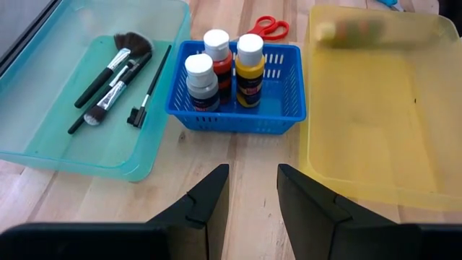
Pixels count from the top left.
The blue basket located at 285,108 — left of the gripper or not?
No
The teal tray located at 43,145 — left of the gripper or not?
Yes
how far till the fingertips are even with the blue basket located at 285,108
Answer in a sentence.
In the gripper's forward direction, the gap from the tips to the blue basket located at 285,108 measures 20.5 centimetres.
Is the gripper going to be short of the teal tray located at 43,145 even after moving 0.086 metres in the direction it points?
Yes
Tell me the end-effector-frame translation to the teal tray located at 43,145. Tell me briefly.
Go 25.3 centimetres left, 6.1 centimetres down and 17.5 centimetres forward.
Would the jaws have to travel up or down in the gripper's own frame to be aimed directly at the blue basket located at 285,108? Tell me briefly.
Move the gripper down.
